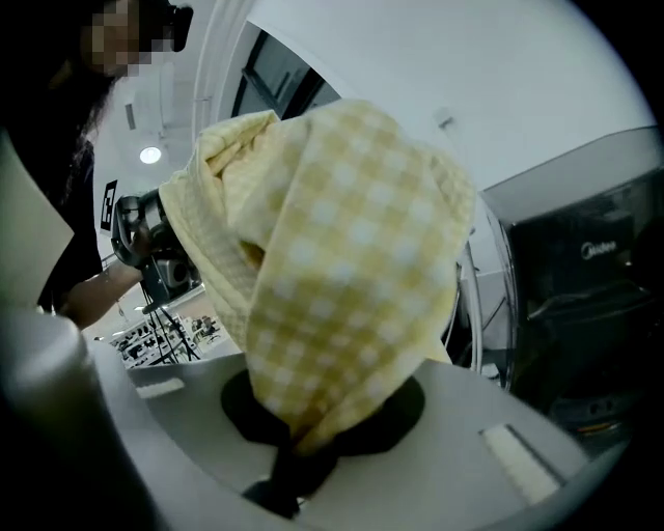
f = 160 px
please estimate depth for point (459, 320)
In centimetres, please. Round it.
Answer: 72 cm
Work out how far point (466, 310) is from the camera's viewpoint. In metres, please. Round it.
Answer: 0.76 m
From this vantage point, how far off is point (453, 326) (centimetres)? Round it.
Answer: 68 cm
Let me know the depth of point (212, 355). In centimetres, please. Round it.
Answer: 292 cm
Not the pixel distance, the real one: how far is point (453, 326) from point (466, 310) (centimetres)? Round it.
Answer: 19 cm
